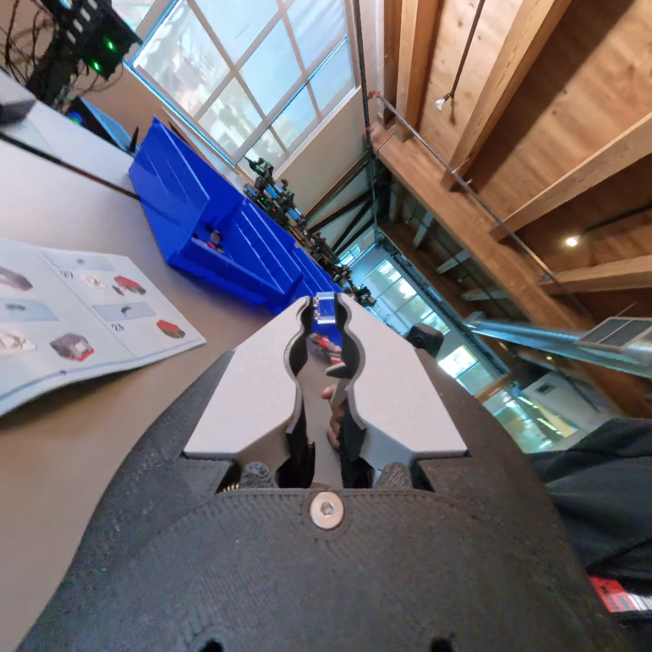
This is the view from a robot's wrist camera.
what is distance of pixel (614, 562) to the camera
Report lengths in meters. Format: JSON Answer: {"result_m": 0.226}
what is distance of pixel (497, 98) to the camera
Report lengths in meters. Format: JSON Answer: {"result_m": 2.709}
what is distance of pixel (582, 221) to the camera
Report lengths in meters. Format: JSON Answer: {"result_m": 3.266}
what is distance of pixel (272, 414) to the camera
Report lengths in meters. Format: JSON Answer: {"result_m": 0.073}
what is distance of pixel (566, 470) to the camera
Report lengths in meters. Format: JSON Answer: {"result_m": 0.333}
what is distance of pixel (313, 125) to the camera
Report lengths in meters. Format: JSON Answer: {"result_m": 4.142}
